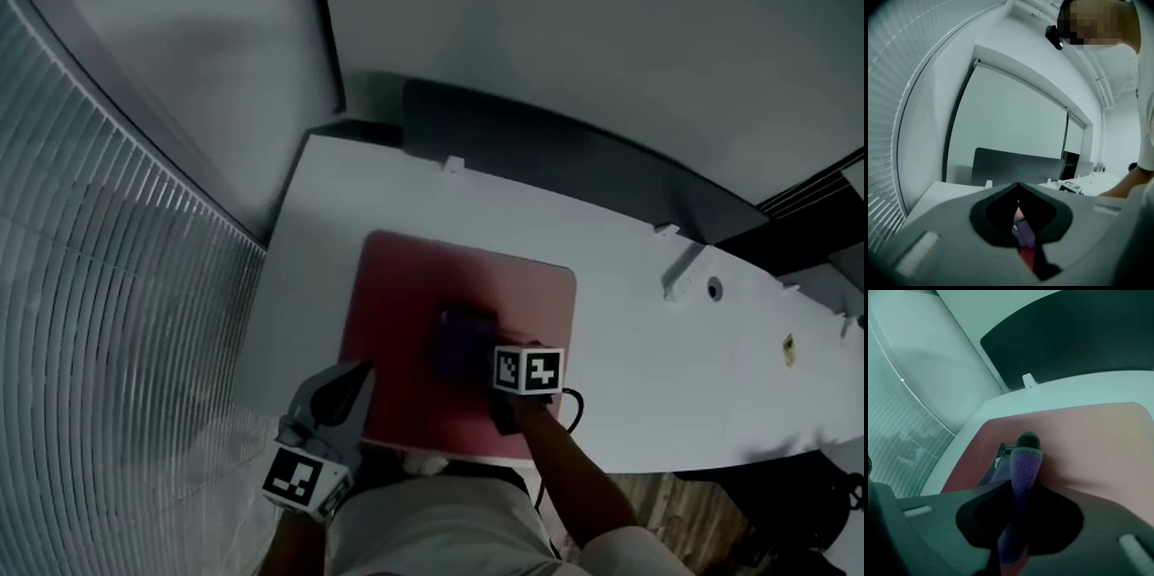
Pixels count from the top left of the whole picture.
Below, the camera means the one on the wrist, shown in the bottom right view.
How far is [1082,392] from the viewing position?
0.198 meters

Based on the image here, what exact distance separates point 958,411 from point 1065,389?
504 millimetres

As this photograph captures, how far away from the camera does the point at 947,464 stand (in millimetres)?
325

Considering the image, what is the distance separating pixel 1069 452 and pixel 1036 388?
28.6cm

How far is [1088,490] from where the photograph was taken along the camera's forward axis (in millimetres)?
83

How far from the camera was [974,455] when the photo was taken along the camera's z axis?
259mm

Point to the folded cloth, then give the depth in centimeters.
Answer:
(1023, 471), 9.0 centimeters

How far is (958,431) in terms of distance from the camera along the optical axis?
498 mm

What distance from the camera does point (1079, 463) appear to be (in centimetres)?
10.9

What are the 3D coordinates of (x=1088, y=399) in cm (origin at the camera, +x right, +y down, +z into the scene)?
(17.3, -7.8, 17.4)

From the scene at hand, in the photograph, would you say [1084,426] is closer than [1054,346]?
Yes

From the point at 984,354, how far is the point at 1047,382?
0.440 meters

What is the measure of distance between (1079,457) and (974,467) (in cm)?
22.0

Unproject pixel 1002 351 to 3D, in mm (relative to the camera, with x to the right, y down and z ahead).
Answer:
(-39, -283, 285)

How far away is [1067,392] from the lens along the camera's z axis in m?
0.229

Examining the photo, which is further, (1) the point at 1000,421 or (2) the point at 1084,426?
(1) the point at 1000,421

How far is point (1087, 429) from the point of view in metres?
0.132

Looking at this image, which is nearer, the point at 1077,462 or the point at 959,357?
the point at 1077,462
